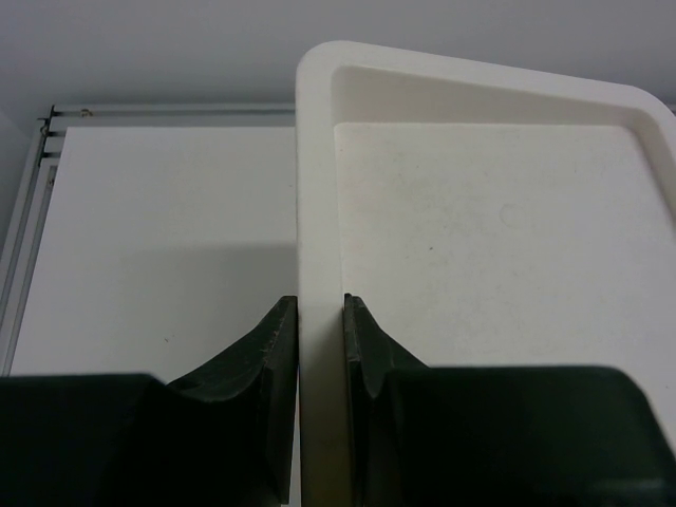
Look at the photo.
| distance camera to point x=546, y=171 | 19.7 centimeters |
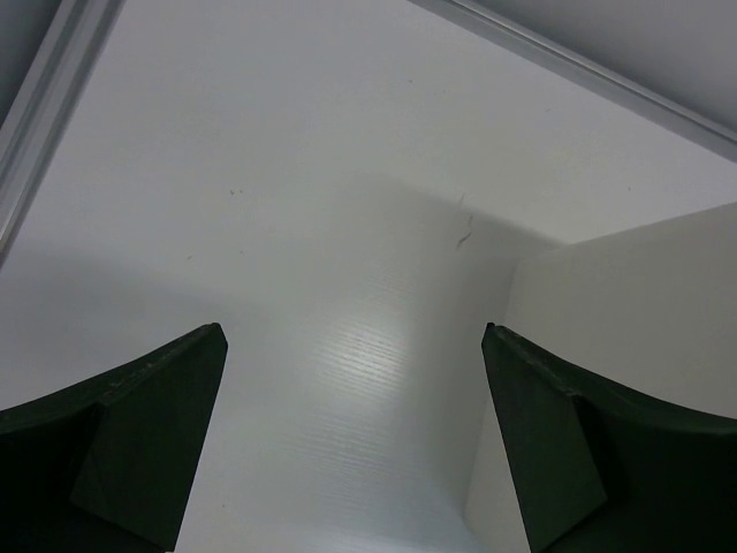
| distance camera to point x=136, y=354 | 35.0 centimeters |
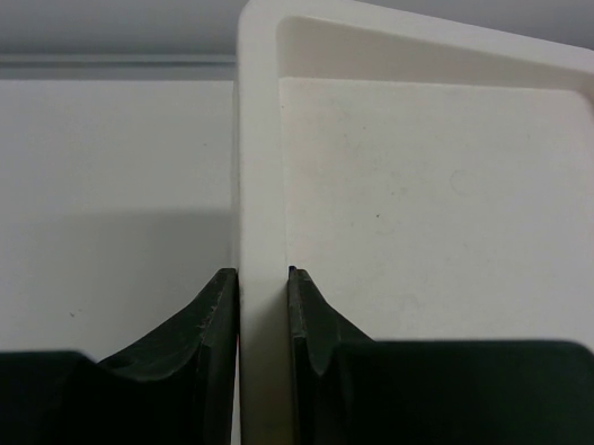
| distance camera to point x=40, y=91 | 44.9 centimeters |
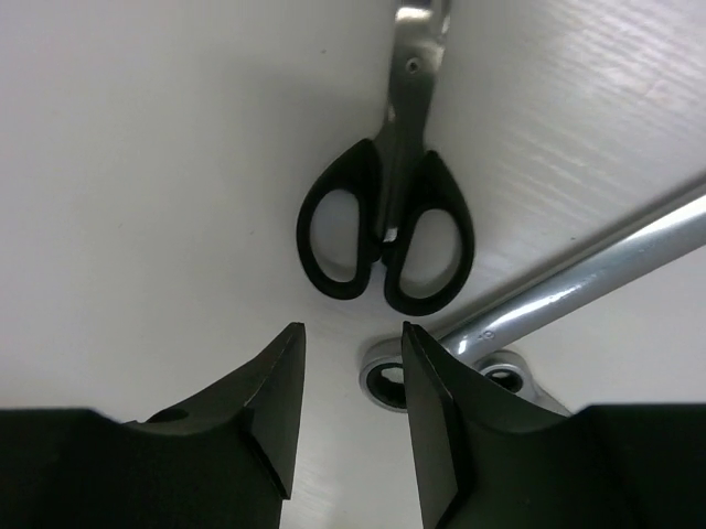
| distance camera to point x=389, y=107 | 12.9 centimeters |
